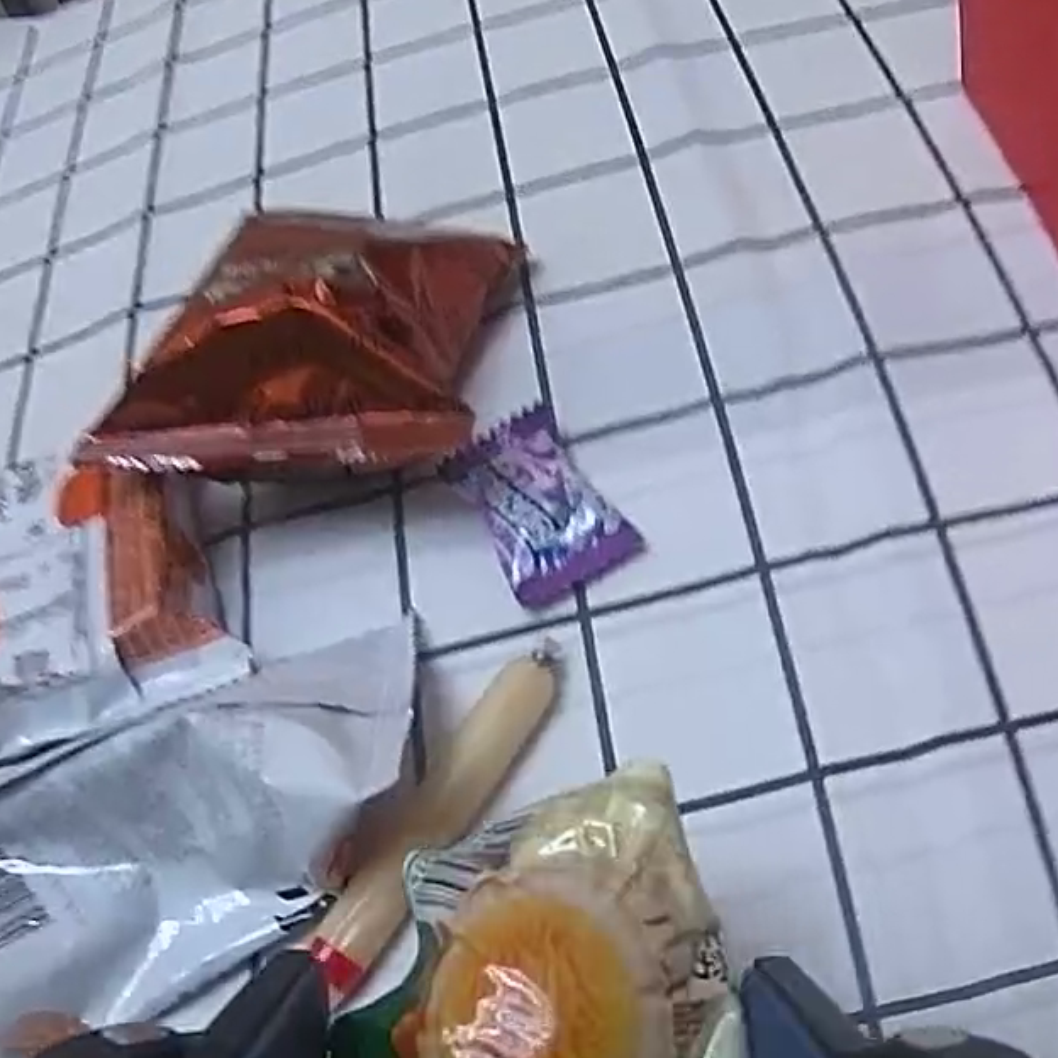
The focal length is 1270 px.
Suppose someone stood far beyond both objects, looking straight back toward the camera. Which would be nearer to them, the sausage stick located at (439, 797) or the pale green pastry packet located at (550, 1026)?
The sausage stick.
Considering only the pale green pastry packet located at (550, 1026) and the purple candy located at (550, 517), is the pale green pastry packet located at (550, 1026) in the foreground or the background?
The foreground.
